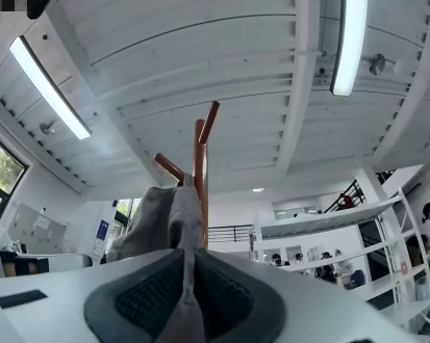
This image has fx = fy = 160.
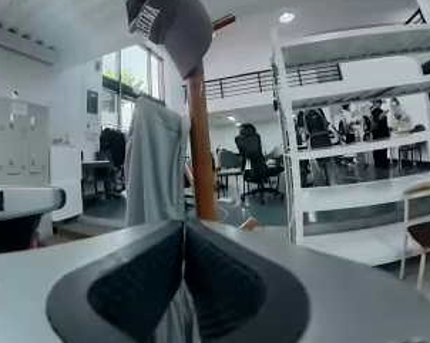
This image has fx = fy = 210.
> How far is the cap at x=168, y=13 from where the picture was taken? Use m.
0.28 metres
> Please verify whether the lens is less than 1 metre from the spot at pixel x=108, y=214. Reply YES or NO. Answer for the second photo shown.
NO
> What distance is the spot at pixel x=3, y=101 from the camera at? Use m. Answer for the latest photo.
1.74 metres
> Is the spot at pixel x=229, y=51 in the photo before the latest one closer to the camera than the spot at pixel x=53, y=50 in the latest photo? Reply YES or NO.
YES
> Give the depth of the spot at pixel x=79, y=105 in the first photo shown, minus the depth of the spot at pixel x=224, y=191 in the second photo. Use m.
-2.75 metres
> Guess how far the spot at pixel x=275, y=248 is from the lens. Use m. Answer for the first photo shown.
6.65 metres
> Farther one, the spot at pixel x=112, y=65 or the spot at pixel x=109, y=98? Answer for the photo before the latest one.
the spot at pixel x=109, y=98
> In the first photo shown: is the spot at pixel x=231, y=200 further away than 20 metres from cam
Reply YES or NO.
NO
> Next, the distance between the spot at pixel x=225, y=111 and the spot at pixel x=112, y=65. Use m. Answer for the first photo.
1.26 metres
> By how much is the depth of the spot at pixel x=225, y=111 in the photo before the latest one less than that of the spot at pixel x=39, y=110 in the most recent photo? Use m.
0.57 metres
